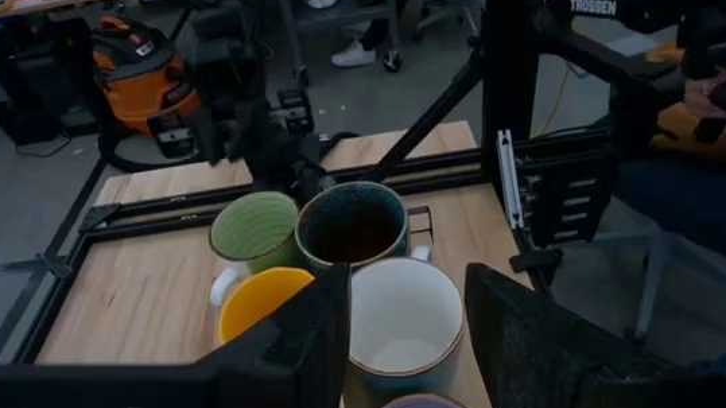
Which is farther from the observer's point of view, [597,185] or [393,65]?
[393,65]

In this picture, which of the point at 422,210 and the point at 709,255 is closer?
the point at 422,210

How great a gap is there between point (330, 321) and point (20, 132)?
3.666 meters

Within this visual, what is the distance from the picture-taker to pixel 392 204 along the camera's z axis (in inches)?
15.94

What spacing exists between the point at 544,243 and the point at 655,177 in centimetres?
46.9

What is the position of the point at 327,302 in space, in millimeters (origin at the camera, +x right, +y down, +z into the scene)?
(-7, 19, 82)

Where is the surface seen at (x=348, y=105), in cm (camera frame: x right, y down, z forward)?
(-8.8, -59.7, 267.2)

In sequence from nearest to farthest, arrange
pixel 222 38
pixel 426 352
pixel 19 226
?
pixel 426 352 < pixel 222 38 < pixel 19 226

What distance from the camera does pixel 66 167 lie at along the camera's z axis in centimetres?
269.9

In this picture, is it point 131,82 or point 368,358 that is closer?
point 368,358

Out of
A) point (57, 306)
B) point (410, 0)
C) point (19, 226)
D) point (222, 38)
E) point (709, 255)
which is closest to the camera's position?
point (222, 38)

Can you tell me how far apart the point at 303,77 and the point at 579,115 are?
5.646ft

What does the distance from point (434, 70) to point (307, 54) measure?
98.2 cm

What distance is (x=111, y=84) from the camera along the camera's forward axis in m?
2.529

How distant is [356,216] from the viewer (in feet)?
1.401

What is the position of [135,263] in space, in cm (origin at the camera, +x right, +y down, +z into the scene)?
(-39.3, 10.3, 75.9)

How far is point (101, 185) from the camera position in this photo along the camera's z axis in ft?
8.247

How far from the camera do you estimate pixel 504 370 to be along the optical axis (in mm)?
83

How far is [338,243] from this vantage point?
430mm

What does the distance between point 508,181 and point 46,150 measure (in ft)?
10.482

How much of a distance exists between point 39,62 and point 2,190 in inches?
30.92

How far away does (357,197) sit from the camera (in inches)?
16.49

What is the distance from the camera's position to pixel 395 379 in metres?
0.276
